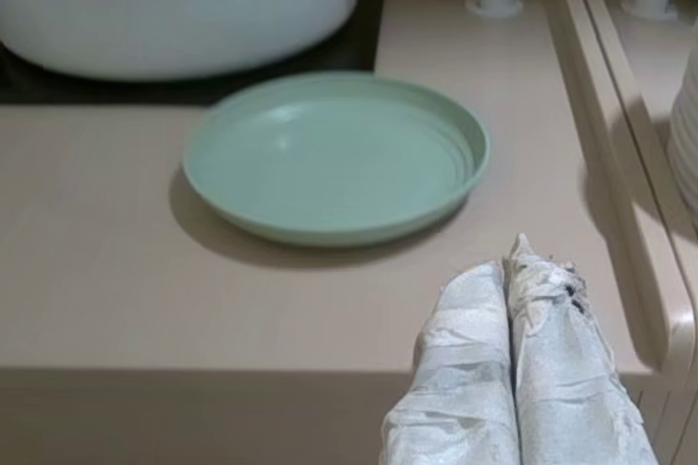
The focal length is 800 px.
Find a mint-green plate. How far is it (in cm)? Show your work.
Position in the image: (336, 159)
Edge pixels: (184, 160), (486, 160)
Size in pixels = 486 - 184 = 302 px
Physical size: about 19.2 cm
Depth = focal length * physical size / size in pixels = 800 * 19.2 / 302 = 50.9 cm
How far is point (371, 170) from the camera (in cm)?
52.6
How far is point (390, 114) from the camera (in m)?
0.568
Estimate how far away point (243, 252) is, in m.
0.464
